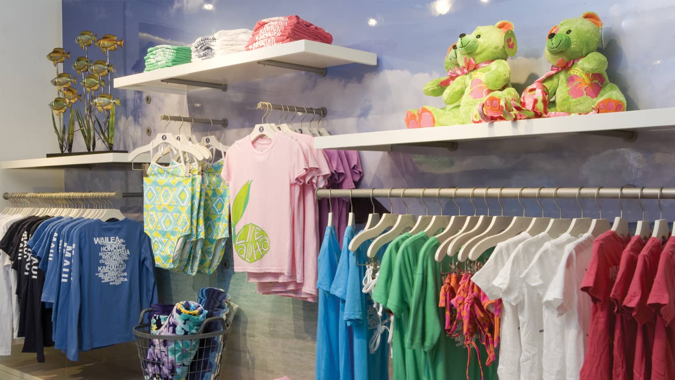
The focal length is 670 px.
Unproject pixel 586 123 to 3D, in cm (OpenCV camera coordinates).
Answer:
(71, -19, 192)

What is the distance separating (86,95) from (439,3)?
2496 millimetres

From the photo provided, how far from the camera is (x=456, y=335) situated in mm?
2189

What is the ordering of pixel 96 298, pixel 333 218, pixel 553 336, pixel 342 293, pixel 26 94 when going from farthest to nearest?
pixel 26 94
pixel 96 298
pixel 333 218
pixel 342 293
pixel 553 336

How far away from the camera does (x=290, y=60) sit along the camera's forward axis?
9.48 feet

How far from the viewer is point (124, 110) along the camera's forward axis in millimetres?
4203

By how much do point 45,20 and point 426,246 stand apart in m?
3.57

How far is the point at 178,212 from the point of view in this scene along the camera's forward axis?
3.19 m

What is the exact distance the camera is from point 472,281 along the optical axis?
2.05 m

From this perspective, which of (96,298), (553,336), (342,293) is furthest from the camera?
(96,298)

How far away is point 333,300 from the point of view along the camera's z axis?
8.50ft

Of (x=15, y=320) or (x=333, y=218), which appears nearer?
(x=333, y=218)

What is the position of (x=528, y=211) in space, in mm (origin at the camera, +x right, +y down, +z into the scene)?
(697, 79, 2459)

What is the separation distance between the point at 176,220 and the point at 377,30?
1.28 meters

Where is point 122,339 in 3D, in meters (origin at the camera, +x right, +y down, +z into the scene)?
(-1.14, 0.79, 3.57)

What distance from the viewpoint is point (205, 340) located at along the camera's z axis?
2.98 meters

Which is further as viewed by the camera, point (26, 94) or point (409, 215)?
point (26, 94)

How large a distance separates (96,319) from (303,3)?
1.92 meters

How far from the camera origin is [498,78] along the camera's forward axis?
228cm

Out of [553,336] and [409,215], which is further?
[409,215]

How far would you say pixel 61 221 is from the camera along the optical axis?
3.61 m

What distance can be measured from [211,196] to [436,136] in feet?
4.69

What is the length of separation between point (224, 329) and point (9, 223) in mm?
1676
